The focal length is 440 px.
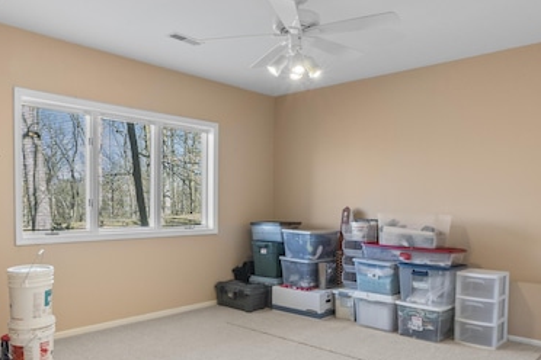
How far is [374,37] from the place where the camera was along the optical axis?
4.04 metres

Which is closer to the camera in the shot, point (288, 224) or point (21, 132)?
point (21, 132)

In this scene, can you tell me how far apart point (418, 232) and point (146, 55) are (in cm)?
320

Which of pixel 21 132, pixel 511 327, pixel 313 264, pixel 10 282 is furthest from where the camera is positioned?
pixel 313 264

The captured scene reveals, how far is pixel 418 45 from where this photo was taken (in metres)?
4.30

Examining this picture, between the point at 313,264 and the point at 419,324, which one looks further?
the point at 313,264

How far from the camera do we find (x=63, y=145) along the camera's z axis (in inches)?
155

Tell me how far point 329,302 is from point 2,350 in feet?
10.7

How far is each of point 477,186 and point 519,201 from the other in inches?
14.8

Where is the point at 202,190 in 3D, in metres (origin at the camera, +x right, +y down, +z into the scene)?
(-0.83, 0.14, 5.29)

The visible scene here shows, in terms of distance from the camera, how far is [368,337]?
4170 millimetres

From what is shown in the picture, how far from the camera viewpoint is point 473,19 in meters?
3.74

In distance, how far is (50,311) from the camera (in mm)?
3119

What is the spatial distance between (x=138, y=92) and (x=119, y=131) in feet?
1.47

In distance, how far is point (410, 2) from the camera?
339cm

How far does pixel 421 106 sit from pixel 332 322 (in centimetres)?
246

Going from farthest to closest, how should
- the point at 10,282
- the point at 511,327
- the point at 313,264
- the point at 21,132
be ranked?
the point at 313,264 → the point at 511,327 → the point at 21,132 → the point at 10,282

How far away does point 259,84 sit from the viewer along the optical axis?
218 inches

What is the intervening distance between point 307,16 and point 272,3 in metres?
0.45

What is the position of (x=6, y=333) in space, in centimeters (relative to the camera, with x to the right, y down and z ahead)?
(-218, 127, 334)

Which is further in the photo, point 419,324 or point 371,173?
point 371,173

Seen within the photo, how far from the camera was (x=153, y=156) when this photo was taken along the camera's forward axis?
15.4 feet

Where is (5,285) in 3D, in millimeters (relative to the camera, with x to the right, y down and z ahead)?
(-2211, 875, 3393)
